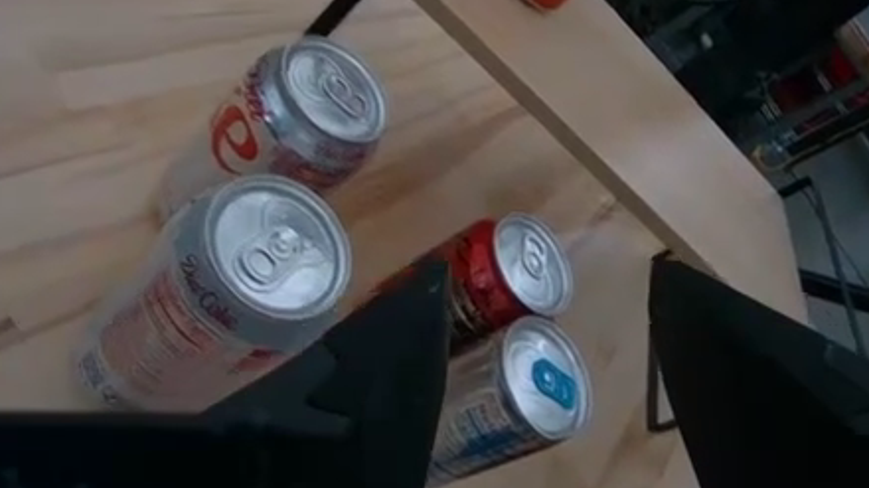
- How far across, left or right, is the red Coca-Cola can at (506, 255) from the jaws?
- Left by 0.006 meters.
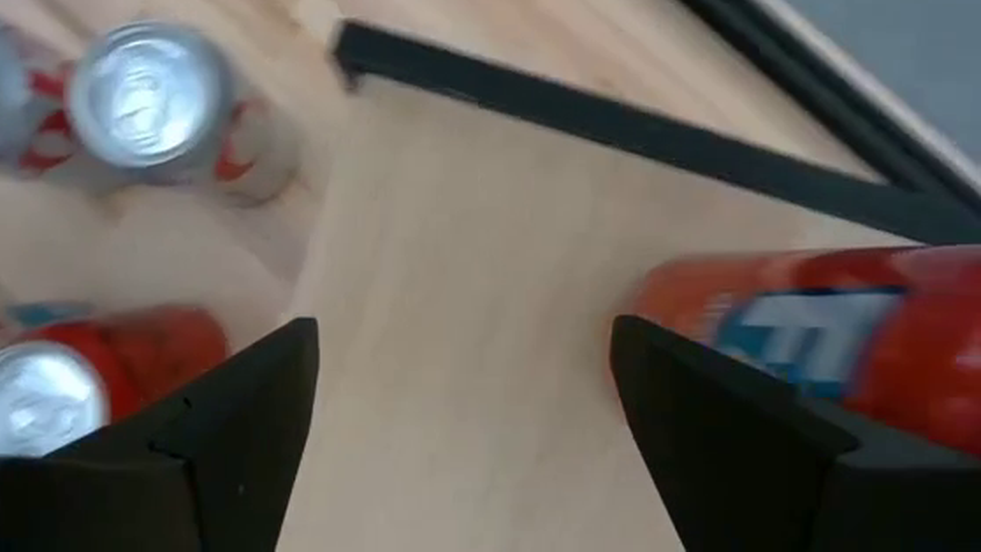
- How far across, left or right, is the silver can at (32, 403) from the jaws?
- Left by 0.151 meters.
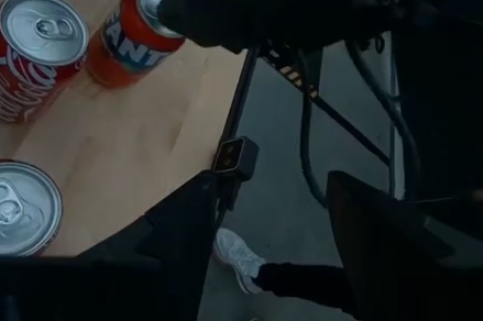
- How far across, left or right, is the red can at (132, 42) from the jaws?
- Left by 0.105 meters.
